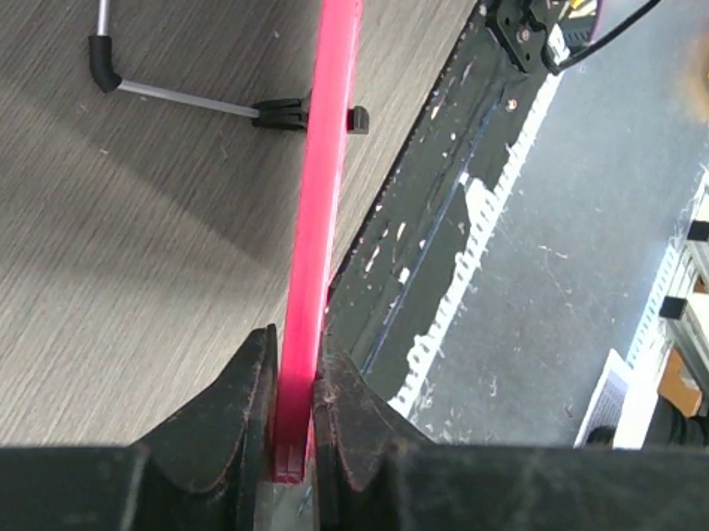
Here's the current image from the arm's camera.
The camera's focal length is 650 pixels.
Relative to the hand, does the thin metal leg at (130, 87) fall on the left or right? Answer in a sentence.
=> Pretty sure it's left.
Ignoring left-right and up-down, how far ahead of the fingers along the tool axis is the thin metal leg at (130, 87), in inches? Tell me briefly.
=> 7.5 in or so.
